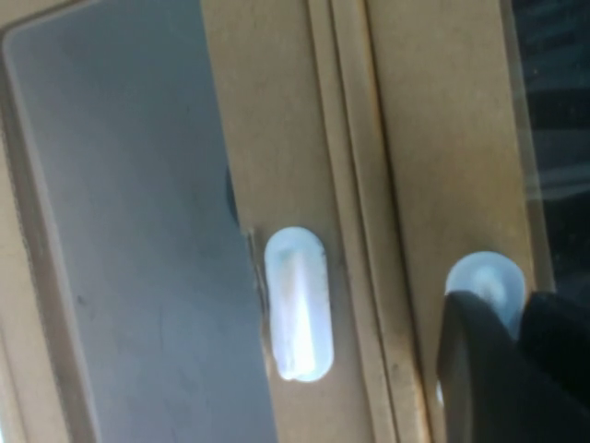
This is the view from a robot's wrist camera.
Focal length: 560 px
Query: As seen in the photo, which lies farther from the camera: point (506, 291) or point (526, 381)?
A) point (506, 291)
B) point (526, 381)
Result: A
